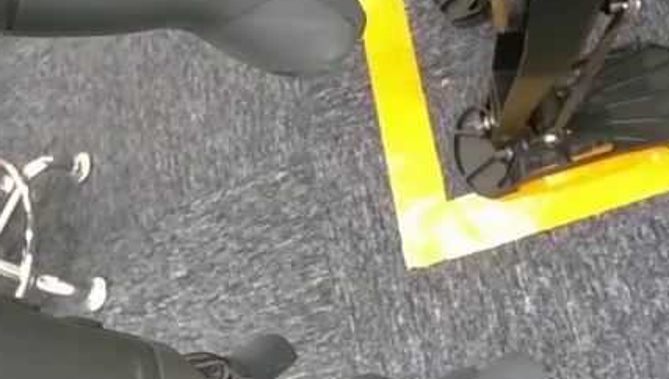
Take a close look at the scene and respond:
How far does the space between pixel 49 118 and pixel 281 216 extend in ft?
1.993

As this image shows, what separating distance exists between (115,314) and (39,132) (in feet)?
1.410

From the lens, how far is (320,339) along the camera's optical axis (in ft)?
2.684

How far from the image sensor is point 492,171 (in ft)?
2.332

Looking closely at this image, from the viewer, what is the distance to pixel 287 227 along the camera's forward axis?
884mm

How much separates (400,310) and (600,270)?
0.227m

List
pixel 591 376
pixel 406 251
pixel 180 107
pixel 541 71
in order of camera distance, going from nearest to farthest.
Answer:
pixel 541 71 → pixel 591 376 → pixel 406 251 → pixel 180 107

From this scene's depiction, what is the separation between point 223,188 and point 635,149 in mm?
556

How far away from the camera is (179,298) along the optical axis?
970mm

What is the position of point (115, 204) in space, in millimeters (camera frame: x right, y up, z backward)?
(-350, -25, -1098)

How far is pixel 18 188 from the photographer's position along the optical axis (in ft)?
3.680

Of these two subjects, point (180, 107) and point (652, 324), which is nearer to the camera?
point (652, 324)

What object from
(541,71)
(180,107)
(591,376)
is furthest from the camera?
(180,107)

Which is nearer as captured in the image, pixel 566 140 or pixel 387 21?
pixel 566 140

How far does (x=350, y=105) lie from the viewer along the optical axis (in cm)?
86.7

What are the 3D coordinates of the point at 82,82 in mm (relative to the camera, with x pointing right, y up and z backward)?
(-447, 190, -1225)

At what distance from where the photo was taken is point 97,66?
1.210 metres

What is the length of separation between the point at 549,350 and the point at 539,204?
0.489ft

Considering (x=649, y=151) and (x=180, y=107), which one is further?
(x=180, y=107)

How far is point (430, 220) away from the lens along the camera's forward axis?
2.512 ft

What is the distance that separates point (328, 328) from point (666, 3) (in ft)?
1.683

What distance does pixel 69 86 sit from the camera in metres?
1.250

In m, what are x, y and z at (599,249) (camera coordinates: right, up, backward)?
(0.261, -0.060, -0.650)
